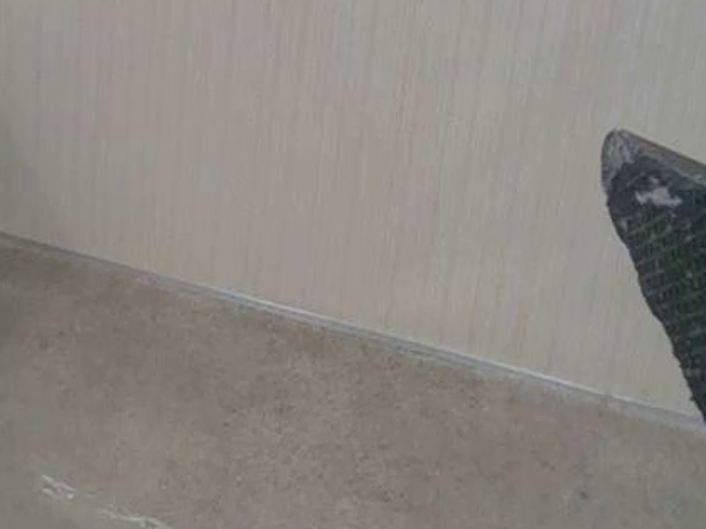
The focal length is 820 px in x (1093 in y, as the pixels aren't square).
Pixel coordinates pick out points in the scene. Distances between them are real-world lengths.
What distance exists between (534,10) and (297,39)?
0.301 m

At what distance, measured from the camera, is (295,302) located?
122.0cm

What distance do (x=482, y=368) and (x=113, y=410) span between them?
0.521m

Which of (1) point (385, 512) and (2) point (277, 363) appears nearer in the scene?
(1) point (385, 512)

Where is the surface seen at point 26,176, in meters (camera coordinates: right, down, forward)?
(-0.502, -0.098, 1.198)

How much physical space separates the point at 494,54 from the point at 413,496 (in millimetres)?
428

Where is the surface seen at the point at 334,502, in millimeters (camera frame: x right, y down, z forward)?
(-25, 194, 930)

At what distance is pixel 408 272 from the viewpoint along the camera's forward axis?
118.9 centimetres

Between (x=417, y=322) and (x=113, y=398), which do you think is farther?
(x=417, y=322)

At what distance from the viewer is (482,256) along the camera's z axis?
117.3 cm

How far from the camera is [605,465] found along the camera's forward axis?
1.094 m

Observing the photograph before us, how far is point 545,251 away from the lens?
1.162m

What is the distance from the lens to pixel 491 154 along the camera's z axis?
3.703 feet

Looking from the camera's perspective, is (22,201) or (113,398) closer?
(113,398)

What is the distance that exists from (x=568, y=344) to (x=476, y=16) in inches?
14.33

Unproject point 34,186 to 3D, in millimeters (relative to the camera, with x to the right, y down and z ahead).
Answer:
(-489, -87, 1202)

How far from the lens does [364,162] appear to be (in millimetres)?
1147

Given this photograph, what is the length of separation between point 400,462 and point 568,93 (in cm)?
41.0

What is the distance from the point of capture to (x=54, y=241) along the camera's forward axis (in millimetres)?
1226

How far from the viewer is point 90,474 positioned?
0.872m

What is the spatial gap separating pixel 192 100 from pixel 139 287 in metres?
0.224
